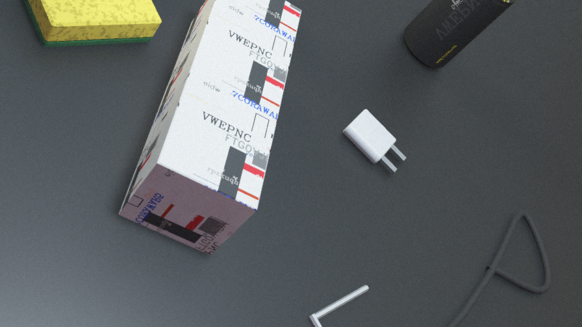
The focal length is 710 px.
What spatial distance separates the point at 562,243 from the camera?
75.8 cm

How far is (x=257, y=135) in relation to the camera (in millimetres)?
502

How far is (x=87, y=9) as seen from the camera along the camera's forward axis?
1.778ft

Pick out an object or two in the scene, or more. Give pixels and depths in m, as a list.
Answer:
- plug (373, 139): 0.661 m
- box (215, 124): 0.487 m
- hex key (336, 305): 0.550 m

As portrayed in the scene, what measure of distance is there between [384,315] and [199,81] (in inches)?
9.47

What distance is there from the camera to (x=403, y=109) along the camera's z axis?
734mm

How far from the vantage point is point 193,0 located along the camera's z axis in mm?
652

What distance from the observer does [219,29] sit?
0.539 m

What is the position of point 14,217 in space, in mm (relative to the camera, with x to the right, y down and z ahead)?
(-177, 35, 456)

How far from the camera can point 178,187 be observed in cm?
46.1

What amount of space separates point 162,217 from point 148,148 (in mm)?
55

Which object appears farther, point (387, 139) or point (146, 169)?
point (387, 139)

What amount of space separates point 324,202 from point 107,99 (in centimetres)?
19.8

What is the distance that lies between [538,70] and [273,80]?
1.715ft

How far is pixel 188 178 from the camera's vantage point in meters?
0.453

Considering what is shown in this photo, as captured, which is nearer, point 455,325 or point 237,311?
point 237,311

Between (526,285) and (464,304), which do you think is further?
(526,285)

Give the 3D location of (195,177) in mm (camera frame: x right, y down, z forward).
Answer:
(-61, 9, 455)
